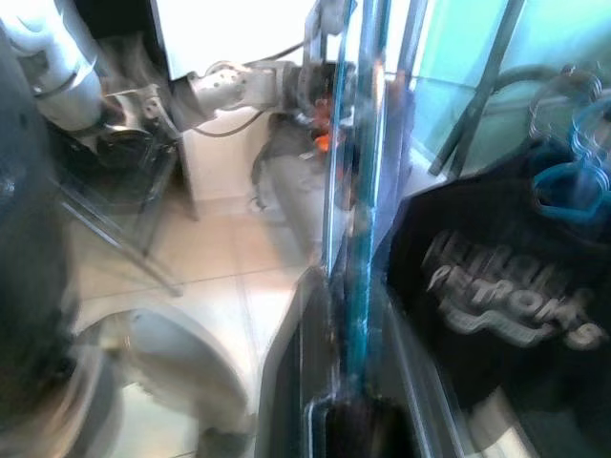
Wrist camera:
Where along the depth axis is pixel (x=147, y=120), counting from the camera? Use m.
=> Around 0.385 m.
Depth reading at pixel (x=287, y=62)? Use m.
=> That's 0.416 m.
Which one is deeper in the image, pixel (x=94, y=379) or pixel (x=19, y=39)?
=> Pixel (x=94, y=379) is deeper.
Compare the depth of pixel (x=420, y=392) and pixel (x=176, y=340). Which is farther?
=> Pixel (x=176, y=340) is the more distant one.
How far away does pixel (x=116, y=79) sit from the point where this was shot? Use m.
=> Somewhere near 0.388 m.
